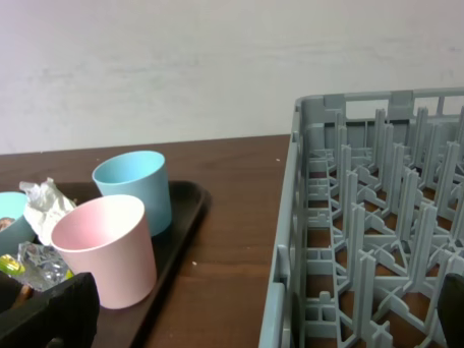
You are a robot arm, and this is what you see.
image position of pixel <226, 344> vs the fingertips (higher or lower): lower
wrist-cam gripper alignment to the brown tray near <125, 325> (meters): 0.129 left / 0.161 down
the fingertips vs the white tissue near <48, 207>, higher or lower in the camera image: lower
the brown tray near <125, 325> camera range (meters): 0.286
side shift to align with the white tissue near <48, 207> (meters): 0.269 left
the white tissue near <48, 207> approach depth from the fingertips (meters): 0.269
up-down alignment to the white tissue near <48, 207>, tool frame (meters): 0.119 down
